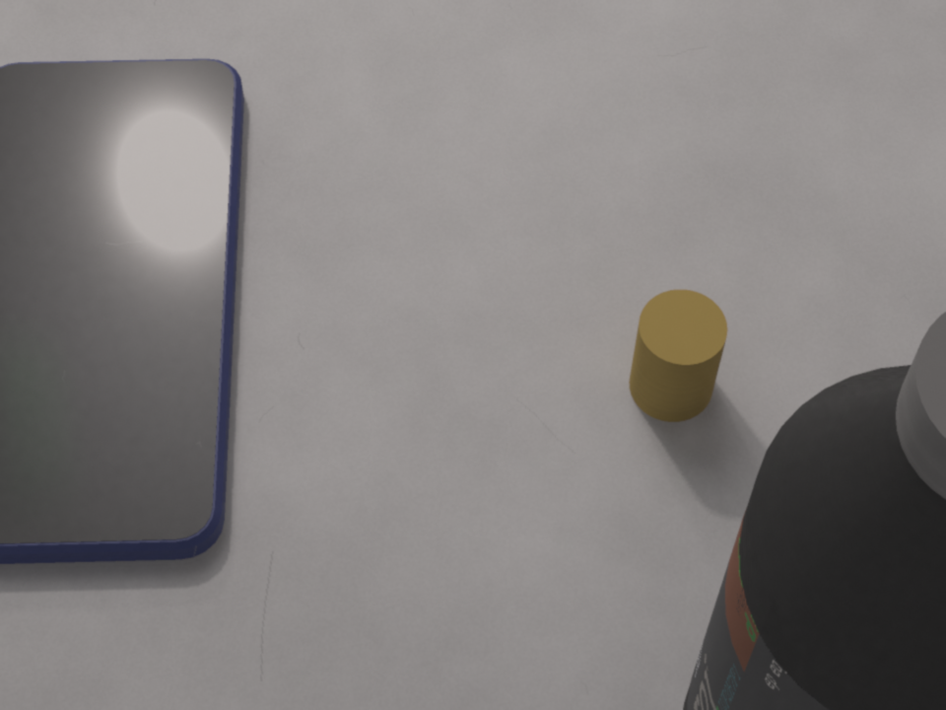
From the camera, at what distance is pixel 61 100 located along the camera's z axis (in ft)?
1.504

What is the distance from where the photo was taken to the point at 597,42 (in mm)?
480

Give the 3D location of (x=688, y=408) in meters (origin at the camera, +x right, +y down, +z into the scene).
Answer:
(0.051, 0.013, 0.415)

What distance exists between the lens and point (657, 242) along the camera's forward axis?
0.447 metres

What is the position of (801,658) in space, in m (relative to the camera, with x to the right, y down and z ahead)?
(0.053, 0.049, 0.281)

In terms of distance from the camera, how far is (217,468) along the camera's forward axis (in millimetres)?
404

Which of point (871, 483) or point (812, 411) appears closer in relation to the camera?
point (871, 483)

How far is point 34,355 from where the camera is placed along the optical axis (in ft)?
1.375

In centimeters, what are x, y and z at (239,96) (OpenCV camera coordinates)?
(-6.1, -6.8, 46.1)

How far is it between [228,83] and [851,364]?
0.579 feet

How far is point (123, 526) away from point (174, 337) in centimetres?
5.0

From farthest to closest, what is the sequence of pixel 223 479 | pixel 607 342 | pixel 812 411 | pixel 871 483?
pixel 607 342 > pixel 223 479 > pixel 812 411 > pixel 871 483

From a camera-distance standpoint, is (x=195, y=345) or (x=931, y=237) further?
(x=931, y=237)

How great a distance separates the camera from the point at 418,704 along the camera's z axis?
1.260 ft

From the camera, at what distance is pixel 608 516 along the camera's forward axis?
40.7 centimetres

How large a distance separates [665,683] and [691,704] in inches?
1.00

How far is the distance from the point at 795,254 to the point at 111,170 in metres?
0.175

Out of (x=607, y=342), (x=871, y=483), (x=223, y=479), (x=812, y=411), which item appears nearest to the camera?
(x=871, y=483)

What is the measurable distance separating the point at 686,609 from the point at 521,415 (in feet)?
0.202

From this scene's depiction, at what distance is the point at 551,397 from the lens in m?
0.423

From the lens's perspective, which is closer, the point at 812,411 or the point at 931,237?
the point at 812,411

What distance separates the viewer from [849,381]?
0.295m
